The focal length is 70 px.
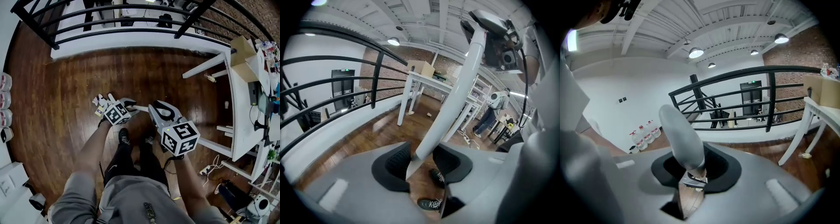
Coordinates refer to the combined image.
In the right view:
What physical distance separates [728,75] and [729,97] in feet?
17.971

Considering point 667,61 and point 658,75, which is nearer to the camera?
point 658,75

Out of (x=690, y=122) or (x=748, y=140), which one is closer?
(x=748, y=140)

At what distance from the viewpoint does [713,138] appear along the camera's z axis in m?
1.063

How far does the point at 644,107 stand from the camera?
1.703 m

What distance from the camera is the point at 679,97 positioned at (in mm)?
3111

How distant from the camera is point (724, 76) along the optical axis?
2.136 feet

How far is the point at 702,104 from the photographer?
209.5 centimetres

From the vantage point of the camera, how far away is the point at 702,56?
3475 millimetres

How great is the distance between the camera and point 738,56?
3.842m

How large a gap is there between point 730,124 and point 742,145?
3352 millimetres

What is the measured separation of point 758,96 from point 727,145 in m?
6.543

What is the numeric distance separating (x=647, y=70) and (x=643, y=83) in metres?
0.501

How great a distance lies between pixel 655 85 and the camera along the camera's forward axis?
2052 millimetres

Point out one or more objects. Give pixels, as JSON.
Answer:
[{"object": "black railing", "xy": [771, 101]}, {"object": "grey rounded grip", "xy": [682, 136]}]

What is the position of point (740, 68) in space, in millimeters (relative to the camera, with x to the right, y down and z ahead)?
(3346, -3317, 4198)

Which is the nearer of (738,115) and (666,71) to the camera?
(666,71)

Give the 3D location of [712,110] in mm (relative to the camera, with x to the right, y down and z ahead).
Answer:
(198, 3, 908)
